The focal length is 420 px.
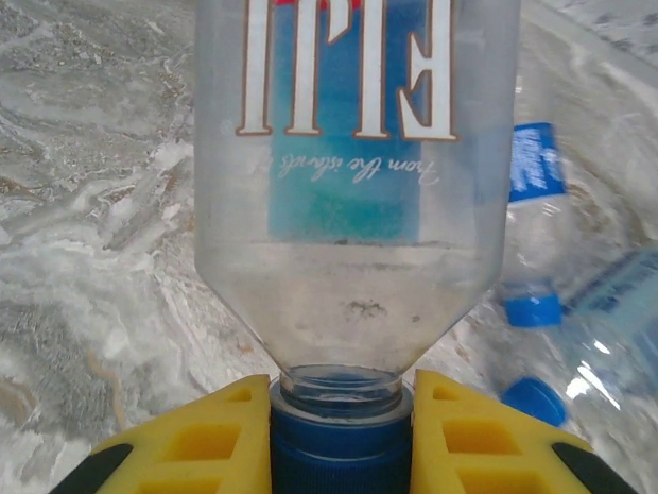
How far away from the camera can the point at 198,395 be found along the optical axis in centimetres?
22.1

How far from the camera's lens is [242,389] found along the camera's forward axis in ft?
0.270

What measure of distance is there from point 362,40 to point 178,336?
0.200 metres

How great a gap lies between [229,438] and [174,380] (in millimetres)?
167

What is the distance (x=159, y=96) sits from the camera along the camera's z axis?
241 mm

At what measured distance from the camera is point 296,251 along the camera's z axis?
6.4 cm

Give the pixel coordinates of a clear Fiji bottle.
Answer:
(353, 181)

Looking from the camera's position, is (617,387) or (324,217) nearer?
(324,217)

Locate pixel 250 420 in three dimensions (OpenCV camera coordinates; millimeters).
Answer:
(-13, 29, 70)

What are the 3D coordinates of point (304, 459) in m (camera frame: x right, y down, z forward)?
(-0.004, 0.035, 0.068)

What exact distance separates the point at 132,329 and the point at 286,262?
187 millimetres

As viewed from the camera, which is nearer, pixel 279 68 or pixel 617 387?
pixel 279 68

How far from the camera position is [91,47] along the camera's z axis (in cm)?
23.7

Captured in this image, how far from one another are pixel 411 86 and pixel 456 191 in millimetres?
17

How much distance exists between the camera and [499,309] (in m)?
0.268

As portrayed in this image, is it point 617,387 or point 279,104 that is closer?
point 279,104

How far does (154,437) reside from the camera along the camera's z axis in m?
0.065

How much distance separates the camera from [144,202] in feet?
0.755
